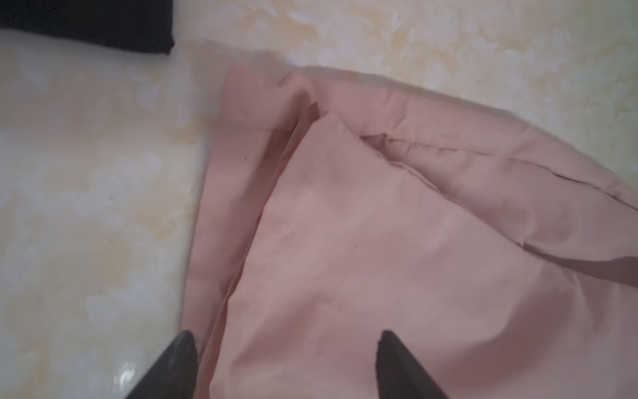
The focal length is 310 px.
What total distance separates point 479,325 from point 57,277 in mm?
291

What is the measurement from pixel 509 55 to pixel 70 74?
342mm

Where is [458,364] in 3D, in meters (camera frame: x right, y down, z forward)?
(0.097, 0.108, 0.240)

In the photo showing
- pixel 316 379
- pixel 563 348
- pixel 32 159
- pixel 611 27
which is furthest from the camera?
pixel 611 27

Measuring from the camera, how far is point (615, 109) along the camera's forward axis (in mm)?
329

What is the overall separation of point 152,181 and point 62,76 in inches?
3.15

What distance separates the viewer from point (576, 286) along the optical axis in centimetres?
26.4

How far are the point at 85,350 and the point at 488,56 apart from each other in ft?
1.21

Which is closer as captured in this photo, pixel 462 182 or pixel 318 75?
pixel 318 75

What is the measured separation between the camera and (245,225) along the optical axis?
0.20 metres

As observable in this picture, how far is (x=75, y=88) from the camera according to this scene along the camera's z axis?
169mm

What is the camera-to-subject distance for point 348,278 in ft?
0.73

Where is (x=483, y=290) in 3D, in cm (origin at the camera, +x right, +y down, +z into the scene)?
(12.0, 6.2, 25.0)

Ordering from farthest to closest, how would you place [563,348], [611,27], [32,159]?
[611,27], [563,348], [32,159]

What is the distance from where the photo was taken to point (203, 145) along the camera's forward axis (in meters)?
0.20

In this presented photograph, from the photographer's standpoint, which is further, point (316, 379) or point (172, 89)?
point (316, 379)

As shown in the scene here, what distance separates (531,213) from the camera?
0.30 meters

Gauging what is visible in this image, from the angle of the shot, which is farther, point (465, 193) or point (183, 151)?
point (465, 193)

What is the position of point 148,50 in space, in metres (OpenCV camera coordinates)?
(-0.106, -0.086, 0.172)

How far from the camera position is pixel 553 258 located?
30.3cm

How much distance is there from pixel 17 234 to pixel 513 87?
1.273 ft

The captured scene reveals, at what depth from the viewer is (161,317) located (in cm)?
19.8

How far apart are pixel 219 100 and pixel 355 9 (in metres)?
0.12
